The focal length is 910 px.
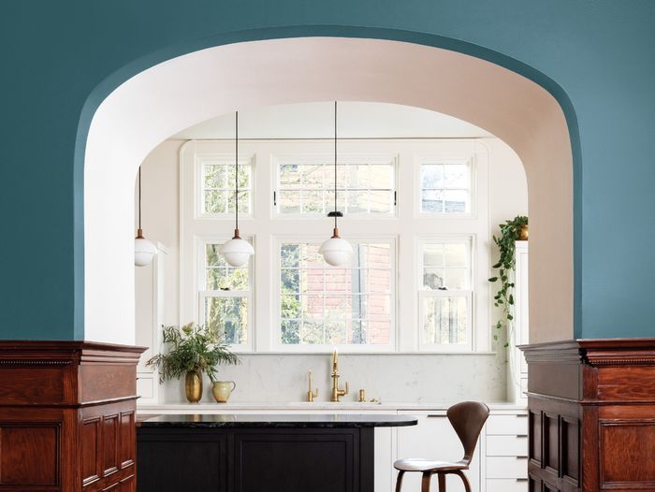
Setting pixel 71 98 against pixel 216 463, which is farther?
pixel 216 463

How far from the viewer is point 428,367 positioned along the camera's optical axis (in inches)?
323

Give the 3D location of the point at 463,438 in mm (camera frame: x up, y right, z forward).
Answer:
(-1270, 899, 6031)

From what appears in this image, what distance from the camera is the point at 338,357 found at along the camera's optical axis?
26.9 ft

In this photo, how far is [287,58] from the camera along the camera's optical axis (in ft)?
13.3

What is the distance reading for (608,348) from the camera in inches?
136

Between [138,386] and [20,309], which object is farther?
[138,386]

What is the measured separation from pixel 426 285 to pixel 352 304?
696 millimetres

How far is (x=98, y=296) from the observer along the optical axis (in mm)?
3885

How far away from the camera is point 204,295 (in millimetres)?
8320

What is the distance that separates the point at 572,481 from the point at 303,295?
494 cm

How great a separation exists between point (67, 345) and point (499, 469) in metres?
4.98

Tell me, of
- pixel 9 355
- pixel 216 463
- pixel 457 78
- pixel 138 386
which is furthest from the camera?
pixel 138 386

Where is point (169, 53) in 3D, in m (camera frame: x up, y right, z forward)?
(0.79, -0.65, 3.75)

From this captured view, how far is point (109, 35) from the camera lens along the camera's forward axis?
12.1 ft

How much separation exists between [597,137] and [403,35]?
878mm

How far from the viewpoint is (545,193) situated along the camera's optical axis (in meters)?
4.18

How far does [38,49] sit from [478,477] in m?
5.30

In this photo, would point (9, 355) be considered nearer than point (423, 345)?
Yes

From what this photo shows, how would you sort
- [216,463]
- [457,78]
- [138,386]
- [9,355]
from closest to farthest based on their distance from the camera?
[9,355] → [457,78] → [216,463] → [138,386]

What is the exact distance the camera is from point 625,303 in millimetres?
3582

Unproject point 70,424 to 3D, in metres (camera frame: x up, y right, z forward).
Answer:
(-0.68, -0.98, 3.47)

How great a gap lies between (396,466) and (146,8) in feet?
11.0
